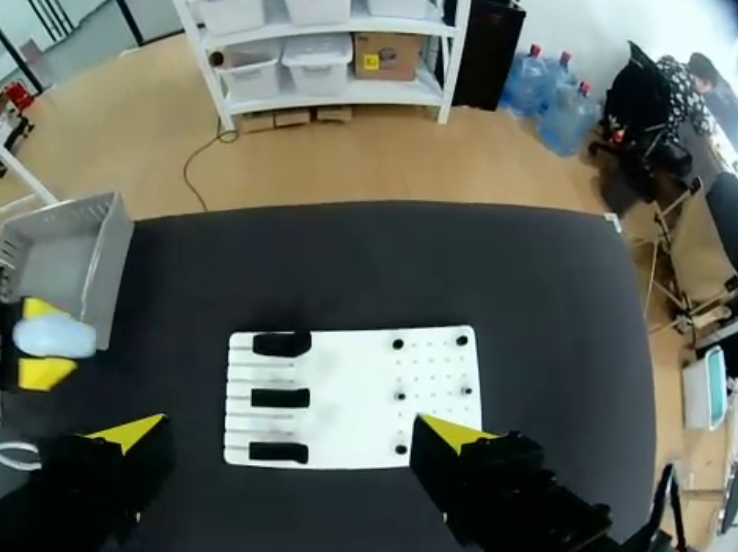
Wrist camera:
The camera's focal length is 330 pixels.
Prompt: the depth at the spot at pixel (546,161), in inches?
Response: 63

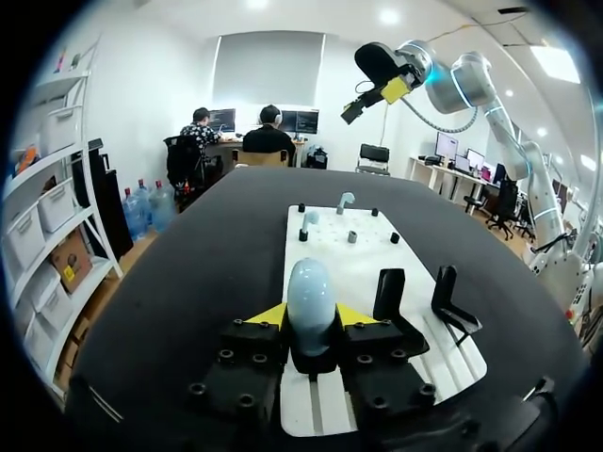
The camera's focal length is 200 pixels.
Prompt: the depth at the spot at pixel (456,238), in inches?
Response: 11

